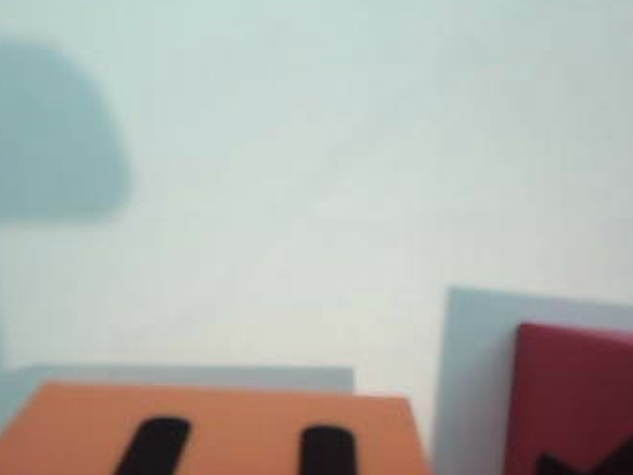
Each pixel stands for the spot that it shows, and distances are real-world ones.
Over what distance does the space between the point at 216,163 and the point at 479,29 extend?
0.05 meters

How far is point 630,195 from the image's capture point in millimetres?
142

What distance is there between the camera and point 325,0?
0.447ft

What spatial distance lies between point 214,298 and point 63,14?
4.9 cm

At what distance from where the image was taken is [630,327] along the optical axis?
0.465 ft

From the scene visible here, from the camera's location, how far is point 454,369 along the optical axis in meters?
0.14

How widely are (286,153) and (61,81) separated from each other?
3.6 centimetres

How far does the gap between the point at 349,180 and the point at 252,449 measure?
5.3 centimetres

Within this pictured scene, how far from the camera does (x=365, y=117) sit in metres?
0.14

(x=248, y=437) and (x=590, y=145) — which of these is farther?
(x=590, y=145)

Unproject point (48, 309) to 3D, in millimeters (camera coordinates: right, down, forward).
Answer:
(-40, 11, 129)

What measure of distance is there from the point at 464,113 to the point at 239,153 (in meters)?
0.04

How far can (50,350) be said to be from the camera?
129 millimetres

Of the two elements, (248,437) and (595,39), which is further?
(595,39)

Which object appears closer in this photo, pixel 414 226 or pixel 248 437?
pixel 248 437

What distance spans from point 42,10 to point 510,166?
76mm

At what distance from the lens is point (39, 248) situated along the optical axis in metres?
0.13

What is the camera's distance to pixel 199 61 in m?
0.13

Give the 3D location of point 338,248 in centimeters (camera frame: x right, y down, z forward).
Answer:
(0.3, 0.2, 13.5)

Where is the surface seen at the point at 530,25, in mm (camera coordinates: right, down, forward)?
(34, -34, 141)

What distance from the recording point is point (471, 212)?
0.14 metres
